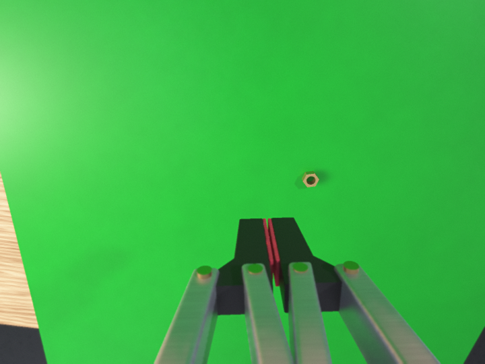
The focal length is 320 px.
i need the depth for the spot at pixel (90, 79)
A rough figure will do. Answer in a sentence.
Answer: In camera coordinates, the spot at pixel (90, 79) has a depth of 20 centimeters.
Checking: how far is the nut at (309, 182) from my camera right now? A rough figure will do. Answer in a sentence.
Answer: The nut at (309, 182) has a depth from the camera of 22 centimeters.
Where along the depth axis is the spot at pixel (456, 105), counting from the camera? A rough figure will do. Answer in a sentence.
Answer: The image puts the spot at pixel (456, 105) at a depth of 20 centimeters.
I'm trying to tell which is farther from the camera, the spot at pixel (373, 41) or the spot at pixel (93, 184). Answer in a sentence.
Answer: Between the spot at pixel (373, 41) and the spot at pixel (93, 184), the object deeper in the scene is the spot at pixel (93, 184).
I'd like the distance from the camera to the spot at pixel (92, 246). A rough figure will do. Answer in a sentence.
Answer: The spot at pixel (92, 246) is at a depth of 25 centimeters.
Less than 12 centimeters between the lens and the spot at pixel (394, 251)?
Answer: no
